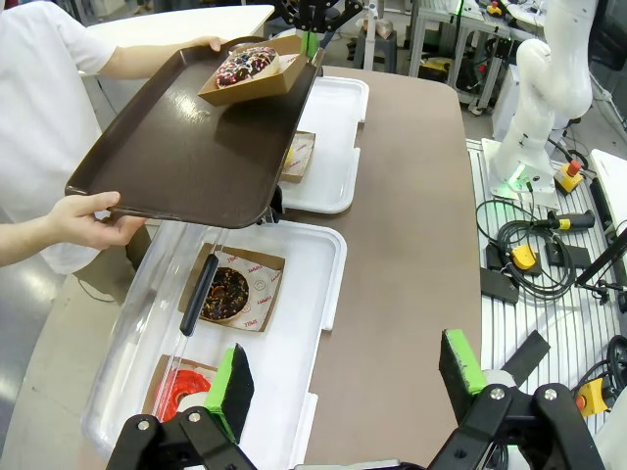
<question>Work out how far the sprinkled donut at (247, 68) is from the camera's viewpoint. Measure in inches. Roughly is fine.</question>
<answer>17</answer>
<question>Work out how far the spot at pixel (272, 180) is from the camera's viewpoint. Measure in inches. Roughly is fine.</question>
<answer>16</answer>
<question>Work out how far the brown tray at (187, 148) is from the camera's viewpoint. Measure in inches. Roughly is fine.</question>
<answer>18</answer>
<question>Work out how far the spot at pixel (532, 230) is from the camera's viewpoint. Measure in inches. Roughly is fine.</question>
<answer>32</answer>
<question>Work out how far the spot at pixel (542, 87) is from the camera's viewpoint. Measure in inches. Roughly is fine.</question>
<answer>25</answer>
